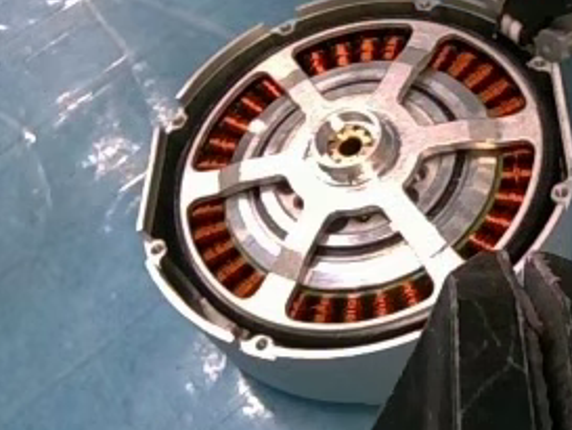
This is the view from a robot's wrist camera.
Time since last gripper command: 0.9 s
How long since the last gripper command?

It has been 0.9 s since the last gripper command.

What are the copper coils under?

The spoked metal wheel

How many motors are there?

One

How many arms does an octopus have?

An octopus has eight arms.

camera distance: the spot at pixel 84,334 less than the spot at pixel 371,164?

No

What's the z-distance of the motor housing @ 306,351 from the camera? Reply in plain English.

Looking through the camera, the motor housing @ 306,351 is about 6.2 inches away.

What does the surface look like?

Blue, shiny and scuffed

